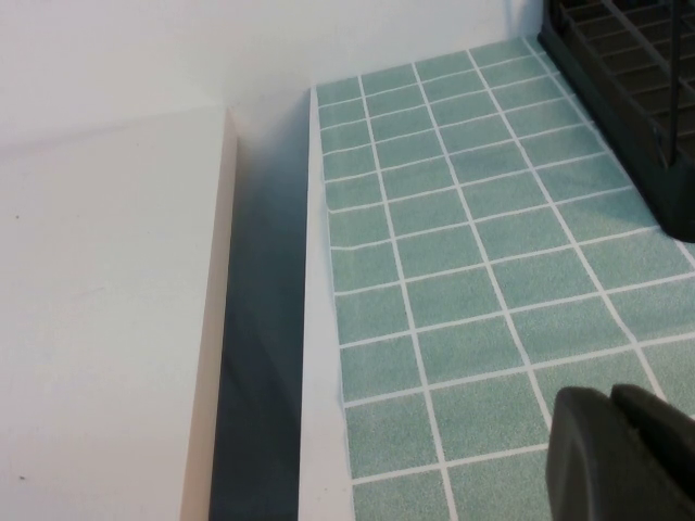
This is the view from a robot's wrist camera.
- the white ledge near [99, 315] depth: 439 mm.
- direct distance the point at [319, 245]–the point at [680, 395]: 245 mm.
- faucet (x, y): No faucet in view.
